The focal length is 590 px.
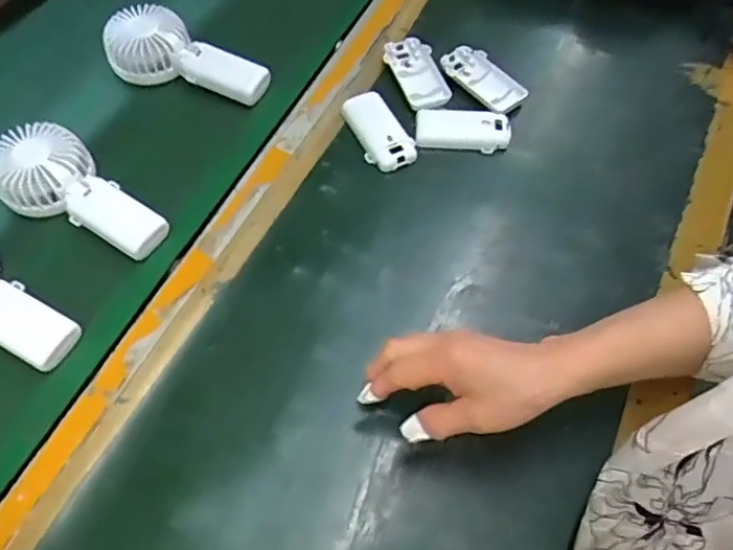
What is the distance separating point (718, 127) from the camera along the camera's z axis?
623 mm

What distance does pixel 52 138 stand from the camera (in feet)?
1.811

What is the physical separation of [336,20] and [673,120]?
0.470m

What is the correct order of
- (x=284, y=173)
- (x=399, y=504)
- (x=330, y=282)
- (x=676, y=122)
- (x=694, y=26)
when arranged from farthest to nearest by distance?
(x=694, y=26) > (x=676, y=122) > (x=284, y=173) > (x=330, y=282) > (x=399, y=504)

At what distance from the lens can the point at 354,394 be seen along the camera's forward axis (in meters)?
0.474

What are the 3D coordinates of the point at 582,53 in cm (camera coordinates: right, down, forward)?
(25.5, -26.0, 69.3)

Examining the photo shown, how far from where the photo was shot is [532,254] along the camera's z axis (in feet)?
1.765

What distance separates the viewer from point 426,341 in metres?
0.399

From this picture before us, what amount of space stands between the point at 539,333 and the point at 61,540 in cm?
39.9

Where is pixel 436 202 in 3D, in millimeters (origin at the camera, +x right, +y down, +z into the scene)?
(67, -70, 562)

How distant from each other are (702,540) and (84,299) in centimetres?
52.5

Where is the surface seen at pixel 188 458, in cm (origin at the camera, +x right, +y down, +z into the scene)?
(-13.3, 13.8, 43.7)

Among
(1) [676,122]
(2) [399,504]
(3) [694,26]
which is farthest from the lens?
(3) [694,26]

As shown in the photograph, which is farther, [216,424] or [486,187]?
[486,187]

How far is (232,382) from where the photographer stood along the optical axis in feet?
1.539

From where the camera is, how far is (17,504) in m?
0.416

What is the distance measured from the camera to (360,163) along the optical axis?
1.924 ft

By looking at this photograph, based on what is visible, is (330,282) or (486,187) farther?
(486,187)

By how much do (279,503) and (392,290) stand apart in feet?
0.649

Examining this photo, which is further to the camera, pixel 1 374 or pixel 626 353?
pixel 1 374

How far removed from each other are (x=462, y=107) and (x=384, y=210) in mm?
156

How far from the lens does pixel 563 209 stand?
57.3 centimetres

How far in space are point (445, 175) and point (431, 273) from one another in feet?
0.383
